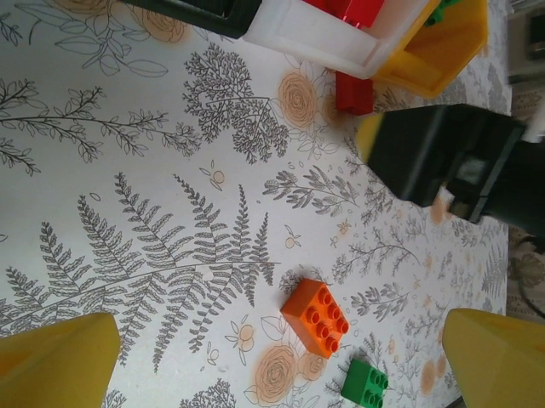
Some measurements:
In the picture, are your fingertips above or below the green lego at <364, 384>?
above
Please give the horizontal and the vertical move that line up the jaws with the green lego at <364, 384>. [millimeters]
right 71 and down 178
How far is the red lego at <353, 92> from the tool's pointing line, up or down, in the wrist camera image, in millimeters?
up 37
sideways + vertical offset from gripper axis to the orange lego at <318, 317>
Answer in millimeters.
right 27 and down 95
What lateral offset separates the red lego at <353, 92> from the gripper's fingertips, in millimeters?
right 60
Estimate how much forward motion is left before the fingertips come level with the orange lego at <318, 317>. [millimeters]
99
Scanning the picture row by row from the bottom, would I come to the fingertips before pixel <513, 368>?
no
